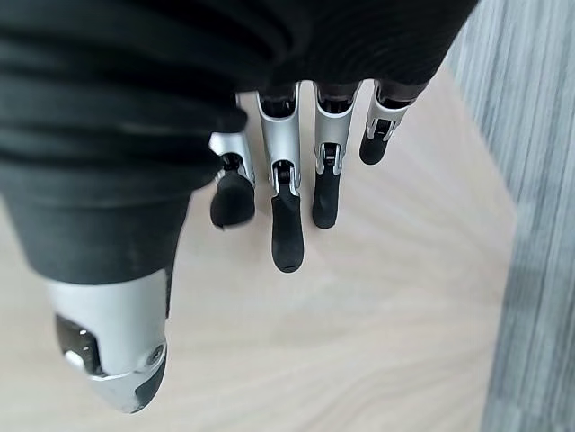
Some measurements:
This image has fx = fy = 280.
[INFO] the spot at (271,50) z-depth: 6.0 centimeters.
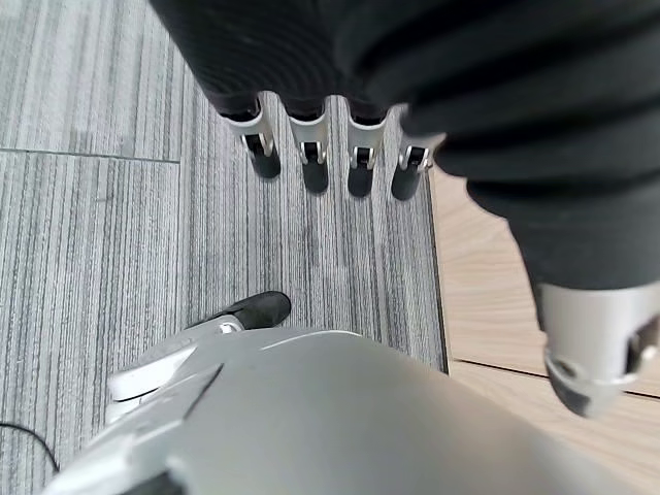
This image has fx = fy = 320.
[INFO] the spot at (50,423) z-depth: 47.4 centimeters.
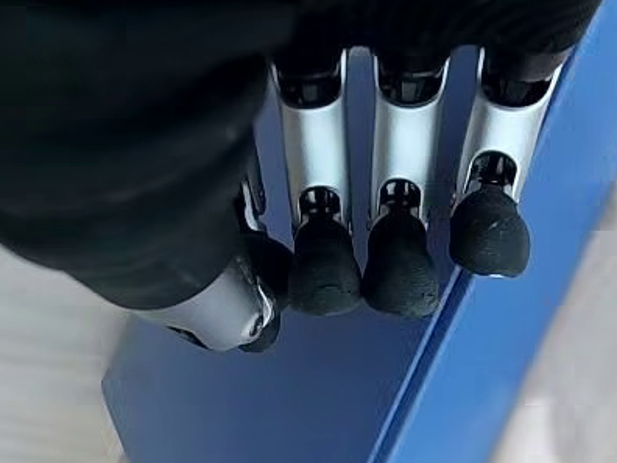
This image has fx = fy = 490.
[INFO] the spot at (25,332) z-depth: 29.1 centimeters.
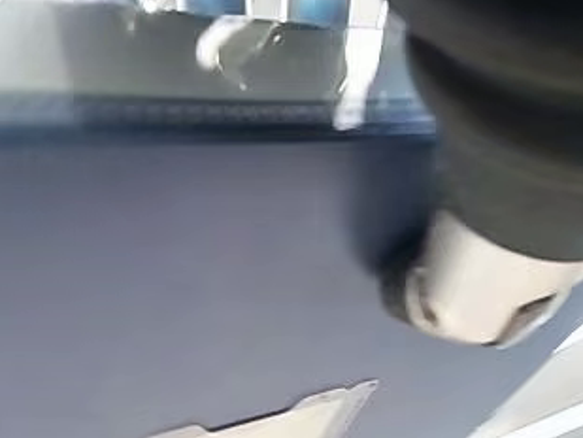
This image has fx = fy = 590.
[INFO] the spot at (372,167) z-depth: 10.4 centimeters.
